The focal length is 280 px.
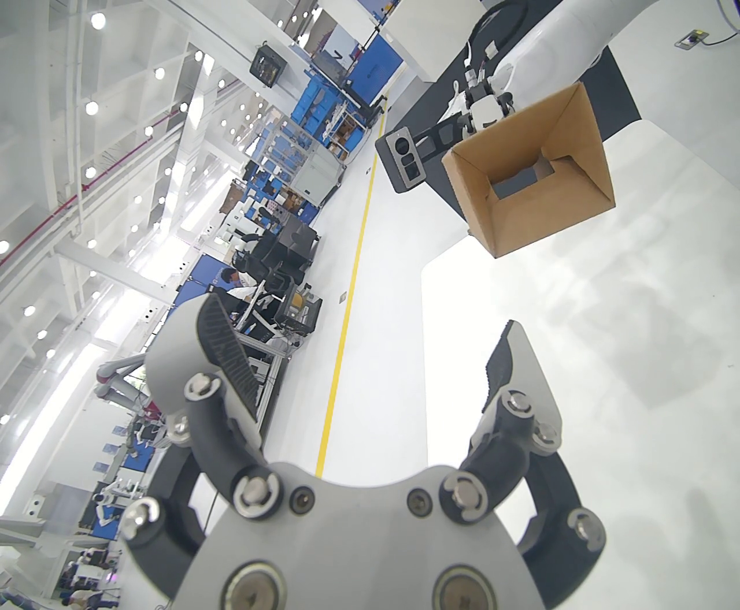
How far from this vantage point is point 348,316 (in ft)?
8.86

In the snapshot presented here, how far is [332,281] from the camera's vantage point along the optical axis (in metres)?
3.58

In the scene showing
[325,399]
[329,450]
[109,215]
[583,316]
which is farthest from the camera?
[109,215]

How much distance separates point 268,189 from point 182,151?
300.1 cm

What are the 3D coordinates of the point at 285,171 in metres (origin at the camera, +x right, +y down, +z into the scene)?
(-1.645, -2.970, 5.915)

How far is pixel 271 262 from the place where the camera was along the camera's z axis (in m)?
4.26

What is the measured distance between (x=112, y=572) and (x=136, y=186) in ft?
29.08

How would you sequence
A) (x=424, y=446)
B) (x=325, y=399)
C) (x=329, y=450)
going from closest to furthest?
1. (x=424, y=446)
2. (x=329, y=450)
3. (x=325, y=399)

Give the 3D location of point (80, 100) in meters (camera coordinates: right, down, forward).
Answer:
(-5.596, -4.159, 4.869)

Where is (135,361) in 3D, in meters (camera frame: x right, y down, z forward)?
(-2.250, 0.524, 2.657)

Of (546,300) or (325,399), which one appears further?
(325,399)

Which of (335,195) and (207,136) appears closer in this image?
(335,195)

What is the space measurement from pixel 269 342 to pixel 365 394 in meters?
2.01

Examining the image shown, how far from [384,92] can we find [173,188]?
594.6 centimetres

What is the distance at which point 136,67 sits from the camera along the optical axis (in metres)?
5.47

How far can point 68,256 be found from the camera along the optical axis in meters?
5.33

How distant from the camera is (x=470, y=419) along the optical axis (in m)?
0.52

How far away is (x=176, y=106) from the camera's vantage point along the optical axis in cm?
677.5

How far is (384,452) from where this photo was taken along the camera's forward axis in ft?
5.04

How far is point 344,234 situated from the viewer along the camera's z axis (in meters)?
4.15

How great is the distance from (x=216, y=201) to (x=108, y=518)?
7.57m

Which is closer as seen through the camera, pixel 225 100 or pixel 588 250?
pixel 588 250

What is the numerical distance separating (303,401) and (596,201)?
269.8 centimetres
